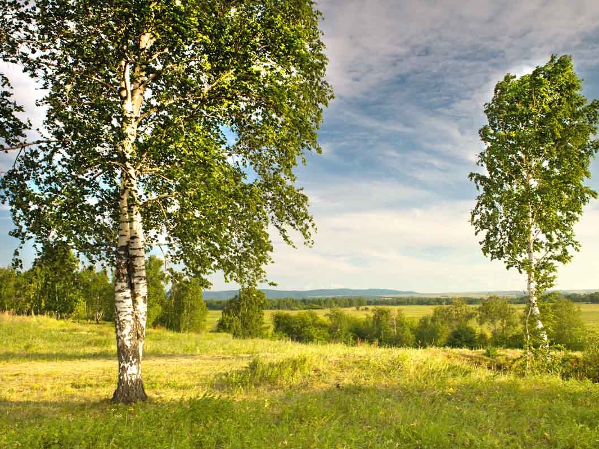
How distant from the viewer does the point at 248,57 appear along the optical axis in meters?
8.94

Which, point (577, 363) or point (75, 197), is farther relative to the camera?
point (577, 363)

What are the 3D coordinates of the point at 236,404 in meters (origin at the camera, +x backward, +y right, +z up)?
(-8.77, -1.47, -4.22)

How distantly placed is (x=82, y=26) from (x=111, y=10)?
1053 millimetres

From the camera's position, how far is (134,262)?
9.45 meters

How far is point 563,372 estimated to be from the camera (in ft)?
43.8

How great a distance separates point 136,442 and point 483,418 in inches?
260

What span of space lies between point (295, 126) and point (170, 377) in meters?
9.99

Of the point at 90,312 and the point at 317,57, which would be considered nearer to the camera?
the point at 317,57

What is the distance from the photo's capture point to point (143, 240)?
10242mm

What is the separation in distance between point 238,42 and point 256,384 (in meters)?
9.82

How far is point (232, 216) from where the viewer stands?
10427 millimetres

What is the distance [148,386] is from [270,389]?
4069 mm

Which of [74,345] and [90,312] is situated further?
[90,312]

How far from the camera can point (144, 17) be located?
859cm

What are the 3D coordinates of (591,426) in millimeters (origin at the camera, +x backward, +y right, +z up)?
(-7363, 5793, -4012)

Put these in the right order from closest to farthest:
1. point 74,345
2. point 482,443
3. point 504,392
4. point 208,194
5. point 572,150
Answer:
point 482,443 < point 208,194 < point 504,392 < point 572,150 < point 74,345

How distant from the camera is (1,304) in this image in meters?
69.3

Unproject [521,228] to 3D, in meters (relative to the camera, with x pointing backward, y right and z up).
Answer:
(-16.81, 10.00, -0.18)

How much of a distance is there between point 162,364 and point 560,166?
20.2 meters

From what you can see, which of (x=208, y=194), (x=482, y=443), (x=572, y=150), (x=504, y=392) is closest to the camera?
(x=482, y=443)

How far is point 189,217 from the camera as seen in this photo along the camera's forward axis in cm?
876

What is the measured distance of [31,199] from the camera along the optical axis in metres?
8.13
